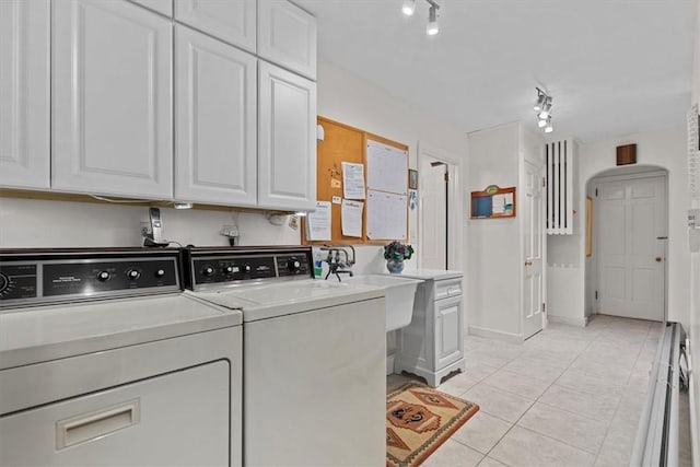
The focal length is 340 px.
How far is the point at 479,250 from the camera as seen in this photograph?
13.0ft

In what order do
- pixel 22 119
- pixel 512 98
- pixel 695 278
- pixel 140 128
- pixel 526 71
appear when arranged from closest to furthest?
1. pixel 22 119
2. pixel 140 128
3. pixel 695 278
4. pixel 526 71
5. pixel 512 98

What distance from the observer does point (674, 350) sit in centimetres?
281

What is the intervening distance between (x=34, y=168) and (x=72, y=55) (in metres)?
0.41

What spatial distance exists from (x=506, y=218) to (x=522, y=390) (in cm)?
185

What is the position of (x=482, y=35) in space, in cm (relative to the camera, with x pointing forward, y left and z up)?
(212, -84, 124)

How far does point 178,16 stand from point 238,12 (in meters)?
0.31

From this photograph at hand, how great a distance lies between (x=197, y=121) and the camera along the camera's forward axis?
1.44m

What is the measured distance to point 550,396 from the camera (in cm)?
247

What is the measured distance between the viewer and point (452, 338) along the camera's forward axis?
9.28 feet

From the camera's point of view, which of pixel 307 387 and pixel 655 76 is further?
pixel 655 76

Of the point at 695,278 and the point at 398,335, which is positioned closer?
the point at 695,278

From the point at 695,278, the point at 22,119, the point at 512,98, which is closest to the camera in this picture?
the point at 22,119

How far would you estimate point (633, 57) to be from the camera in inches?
93.4

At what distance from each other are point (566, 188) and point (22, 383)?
512 cm

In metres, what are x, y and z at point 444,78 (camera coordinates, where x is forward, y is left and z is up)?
(2.70, -0.76, 1.24)

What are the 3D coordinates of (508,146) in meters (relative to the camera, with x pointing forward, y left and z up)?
(3.74, -1.75, 0.97)

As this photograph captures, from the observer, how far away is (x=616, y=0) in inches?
71.4

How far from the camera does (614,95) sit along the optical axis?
9.95 ft

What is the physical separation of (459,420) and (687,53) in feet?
9.50

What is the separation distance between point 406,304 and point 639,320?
438 cm

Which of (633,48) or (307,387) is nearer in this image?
(307,387)

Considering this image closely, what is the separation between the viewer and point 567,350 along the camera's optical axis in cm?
349
